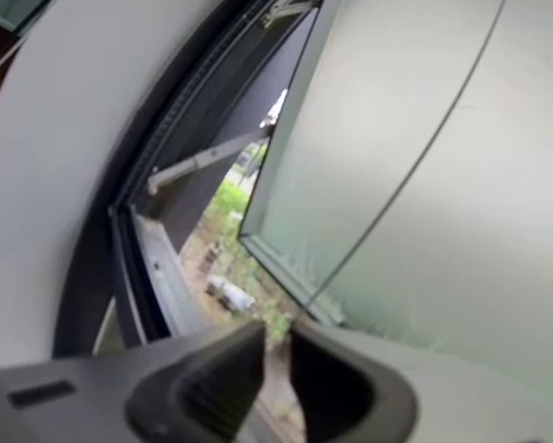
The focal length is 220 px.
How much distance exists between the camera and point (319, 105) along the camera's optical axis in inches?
17.49

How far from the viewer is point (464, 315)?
0.256m

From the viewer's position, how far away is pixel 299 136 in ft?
1.606

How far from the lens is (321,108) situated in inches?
17.37

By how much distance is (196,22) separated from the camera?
12.82 inches

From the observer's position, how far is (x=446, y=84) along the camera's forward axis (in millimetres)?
264

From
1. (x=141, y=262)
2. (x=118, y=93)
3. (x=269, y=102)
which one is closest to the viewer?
(x=141, y=262)

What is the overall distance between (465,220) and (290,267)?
361 mm

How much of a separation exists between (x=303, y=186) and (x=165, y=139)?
29.5cm

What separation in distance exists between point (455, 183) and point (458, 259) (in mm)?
112

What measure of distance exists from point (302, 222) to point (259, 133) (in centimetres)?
22.6

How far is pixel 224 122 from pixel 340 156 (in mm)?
256

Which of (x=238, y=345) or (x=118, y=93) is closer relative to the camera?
(x=238, y=345)

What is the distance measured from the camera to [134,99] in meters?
0.340

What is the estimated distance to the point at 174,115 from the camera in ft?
1.111

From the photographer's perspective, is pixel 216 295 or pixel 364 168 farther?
pixel 216 295

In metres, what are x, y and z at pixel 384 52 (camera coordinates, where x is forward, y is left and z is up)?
(0.329, -0.205, 0.318)

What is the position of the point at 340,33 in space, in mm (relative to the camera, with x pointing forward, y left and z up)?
(393, -144, 421)

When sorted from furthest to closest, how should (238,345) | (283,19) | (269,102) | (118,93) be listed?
(269,102), (283,19), (118,93), (238,345)

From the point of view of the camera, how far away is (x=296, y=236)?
49.9 cm

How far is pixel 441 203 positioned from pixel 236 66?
0.436m

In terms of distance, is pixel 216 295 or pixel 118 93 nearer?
pixel 118 93

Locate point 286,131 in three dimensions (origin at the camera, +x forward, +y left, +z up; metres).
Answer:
(0.497, -0.023, 0.211)
